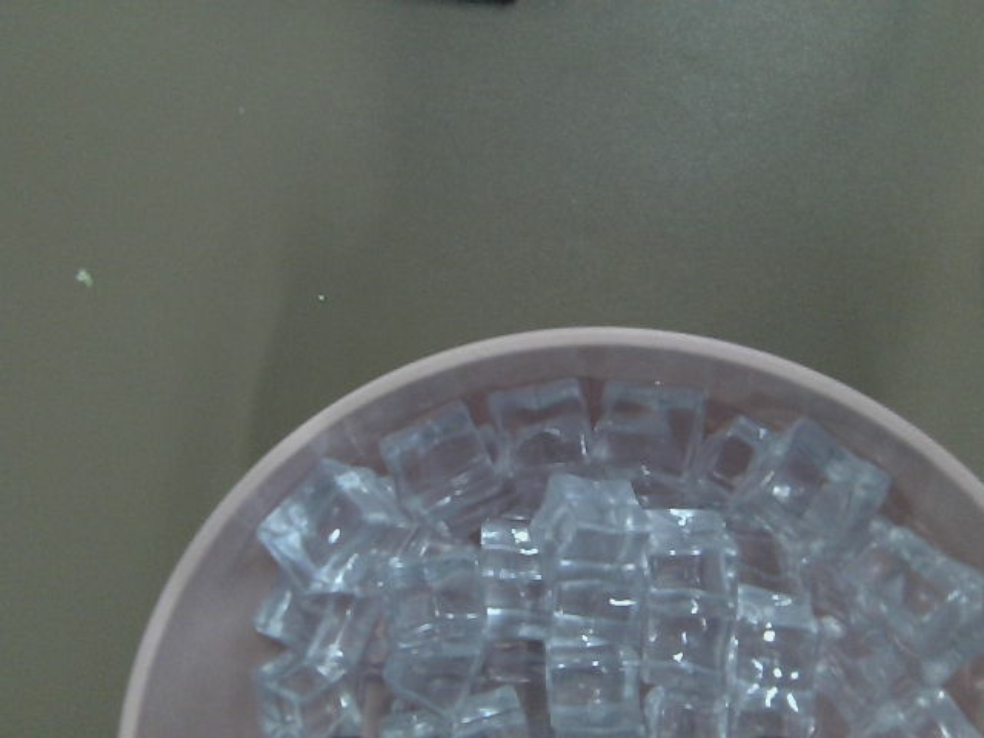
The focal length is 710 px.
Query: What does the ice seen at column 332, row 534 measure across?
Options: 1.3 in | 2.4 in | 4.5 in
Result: 1.3 in
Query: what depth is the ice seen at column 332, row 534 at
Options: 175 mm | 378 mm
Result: 175 mm
